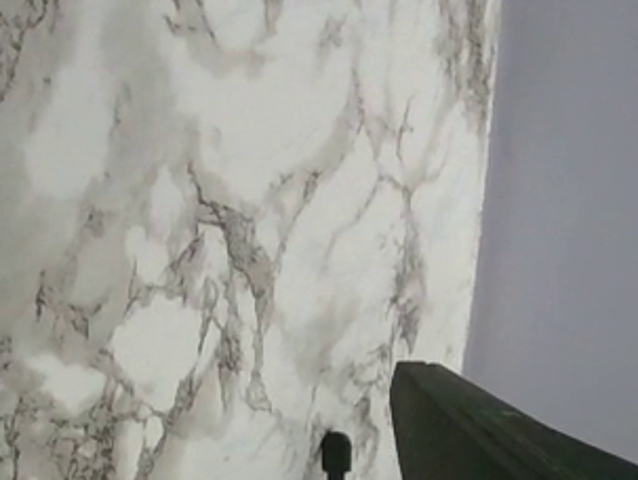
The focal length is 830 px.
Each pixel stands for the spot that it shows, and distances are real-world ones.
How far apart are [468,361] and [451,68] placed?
27.1cm

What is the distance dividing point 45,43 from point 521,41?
0.307m

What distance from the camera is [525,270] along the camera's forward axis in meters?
0.548

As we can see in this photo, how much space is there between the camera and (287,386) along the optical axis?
0.394m

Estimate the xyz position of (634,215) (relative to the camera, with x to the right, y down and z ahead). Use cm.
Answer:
(16.9, -1.2, 47.7)

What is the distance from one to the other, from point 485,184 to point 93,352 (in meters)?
0.304

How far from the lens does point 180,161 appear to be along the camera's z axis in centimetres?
26.8

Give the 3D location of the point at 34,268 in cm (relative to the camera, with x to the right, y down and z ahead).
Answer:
(-8.3, 0.8, 23.1)

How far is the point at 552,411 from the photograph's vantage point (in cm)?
61.1

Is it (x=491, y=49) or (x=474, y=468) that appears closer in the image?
(x=474, y=468)

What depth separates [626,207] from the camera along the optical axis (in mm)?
478

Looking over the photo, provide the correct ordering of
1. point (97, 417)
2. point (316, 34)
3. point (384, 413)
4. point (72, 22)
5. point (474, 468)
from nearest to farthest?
point (474, 468) → point (72, 22) → point (97, 417) → point (316, 34) → point (384, 413)

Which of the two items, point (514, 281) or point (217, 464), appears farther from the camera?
point (514, 281)

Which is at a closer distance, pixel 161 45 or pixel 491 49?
pixel 161 45

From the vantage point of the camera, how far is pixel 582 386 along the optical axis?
57.8cm

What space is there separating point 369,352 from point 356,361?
1.2 centimetres

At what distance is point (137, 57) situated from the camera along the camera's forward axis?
23.6 centimetres

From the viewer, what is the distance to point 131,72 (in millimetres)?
236

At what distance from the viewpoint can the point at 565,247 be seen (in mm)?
518

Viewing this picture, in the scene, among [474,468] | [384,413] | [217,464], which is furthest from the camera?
[384,413]

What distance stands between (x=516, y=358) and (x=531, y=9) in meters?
0.257

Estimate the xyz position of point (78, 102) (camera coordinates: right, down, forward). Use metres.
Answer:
(-0.066, -0.038, 0.224)

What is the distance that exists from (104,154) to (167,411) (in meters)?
0.121
